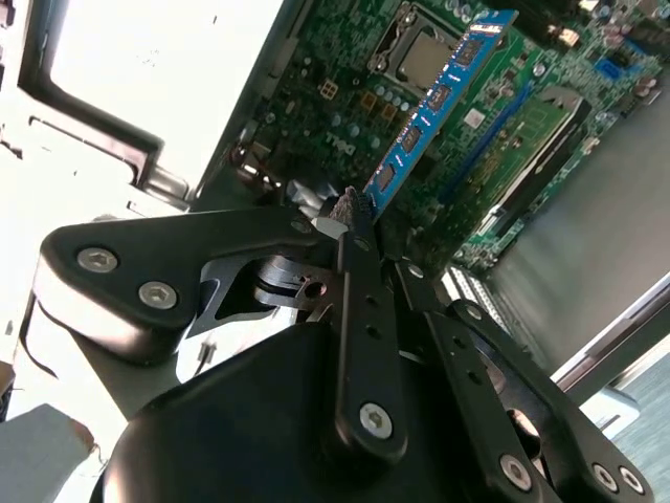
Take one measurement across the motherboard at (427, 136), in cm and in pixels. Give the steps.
Physical size ≈ 27.7 cm
Endpoints: (254, 136), (601, 136)
Size in the image = 601 - 254 = 347 px
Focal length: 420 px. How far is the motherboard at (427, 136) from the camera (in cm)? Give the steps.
Depth = focal length · physical size / size in the image = 420 · 27.7 / 347 = 33.5 cm
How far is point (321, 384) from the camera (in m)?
0.077
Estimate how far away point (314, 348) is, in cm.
8.5
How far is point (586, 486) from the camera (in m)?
0.079
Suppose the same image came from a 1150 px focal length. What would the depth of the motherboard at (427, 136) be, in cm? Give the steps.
Depth = focal length · physical size / size in the image = 1150 · 27.7 / 347 = 91.8 cm
